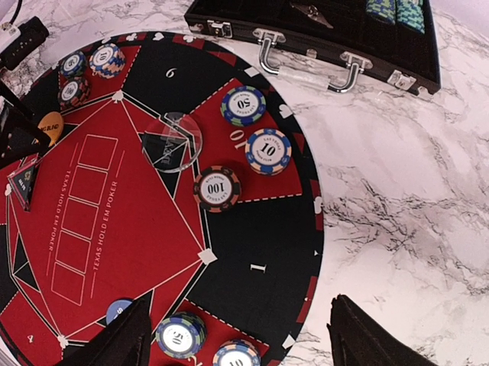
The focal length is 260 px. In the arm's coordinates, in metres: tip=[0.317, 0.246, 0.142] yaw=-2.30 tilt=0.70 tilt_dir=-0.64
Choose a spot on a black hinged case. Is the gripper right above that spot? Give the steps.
Black hinged case: at (393, 53)
Where the gripper would land: (251, 276)
Gap right in the picture ≈ 0.167 m
Gap up in the picture ≈ 0.220 m
Picture right, in the arm's axes = (cos(yaw), sin(yaw)) = (cos(-2.30), sin(-2.30)) = (-0.666, -0.746)
Picture up, in the arm's axes = (-sin(yaw), cos(yaw)) = (0.746, -0.666)
Move = gap right × picture right + gap up × picture up = 0.167 × (-0.666, -0.746) + 0.220 × (0.746, -0.666) = (0.053, -0.271) m
Goal = tip + move = (0.317, 0.246) + (0.053, -0.271) = (0.370, -0.025) m
Length of the move = √(0.053² + (-0.271)²) = 0.276 m
Lined up (within 0.02 m)? 0.276 ≥ 0.02, so no
